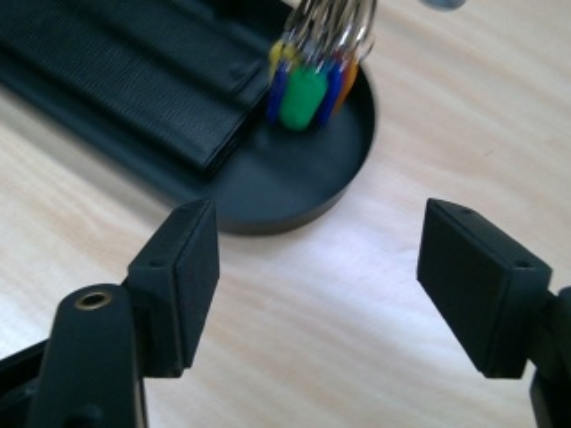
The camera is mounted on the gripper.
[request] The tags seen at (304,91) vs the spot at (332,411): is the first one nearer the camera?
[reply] no
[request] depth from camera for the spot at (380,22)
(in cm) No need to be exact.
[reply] Maybe 30 cm.
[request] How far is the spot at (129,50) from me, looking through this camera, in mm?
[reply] About 248 mm from the camera.
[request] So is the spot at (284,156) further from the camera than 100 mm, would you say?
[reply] yes
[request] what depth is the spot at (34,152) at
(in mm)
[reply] 234 mm from the camera.
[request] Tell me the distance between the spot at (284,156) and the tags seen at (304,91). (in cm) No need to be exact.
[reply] About 4 cm apart.
